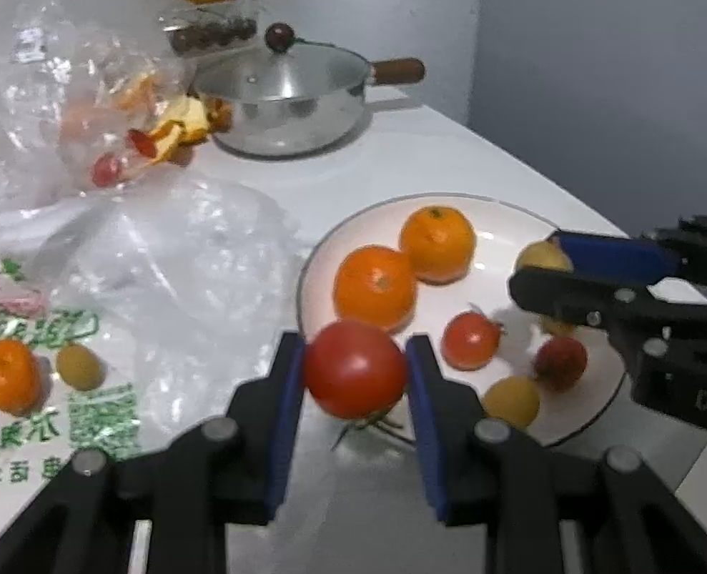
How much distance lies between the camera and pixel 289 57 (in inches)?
14.10

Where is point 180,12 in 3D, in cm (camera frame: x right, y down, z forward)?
(-20.3, -31.3, 40.7)

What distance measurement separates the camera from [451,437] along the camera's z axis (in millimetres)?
82

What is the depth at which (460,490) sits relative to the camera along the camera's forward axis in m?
0.071

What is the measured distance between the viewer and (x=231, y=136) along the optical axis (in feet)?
1.162

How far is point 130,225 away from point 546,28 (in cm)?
59.6

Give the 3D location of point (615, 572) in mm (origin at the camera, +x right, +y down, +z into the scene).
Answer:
(40, 46, 48)

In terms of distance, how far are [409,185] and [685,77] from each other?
35.5 cm

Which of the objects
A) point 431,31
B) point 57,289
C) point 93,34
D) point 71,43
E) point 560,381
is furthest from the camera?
point 431,31

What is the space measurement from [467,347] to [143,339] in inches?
6.63

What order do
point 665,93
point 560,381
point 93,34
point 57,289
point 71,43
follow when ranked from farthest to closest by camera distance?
1. point 665,93
2. point 93,34
3. point 71,43
4. point 57,289
5. point 560,381

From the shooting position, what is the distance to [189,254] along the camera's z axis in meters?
0.208

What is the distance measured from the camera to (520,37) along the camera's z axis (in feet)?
1.825

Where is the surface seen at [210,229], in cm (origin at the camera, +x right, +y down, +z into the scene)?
(-7.3, -2.9, 21.5)

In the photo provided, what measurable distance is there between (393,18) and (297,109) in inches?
18.37

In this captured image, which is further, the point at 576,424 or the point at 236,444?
the point at 576,424

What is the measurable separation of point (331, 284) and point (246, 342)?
61mm

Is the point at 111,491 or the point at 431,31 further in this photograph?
the point at 431,31

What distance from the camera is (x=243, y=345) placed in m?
0.191

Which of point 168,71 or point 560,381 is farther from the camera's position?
point 168,71

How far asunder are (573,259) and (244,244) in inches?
5.99

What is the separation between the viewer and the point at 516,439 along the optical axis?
76 mm

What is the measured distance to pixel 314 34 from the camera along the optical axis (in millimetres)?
608
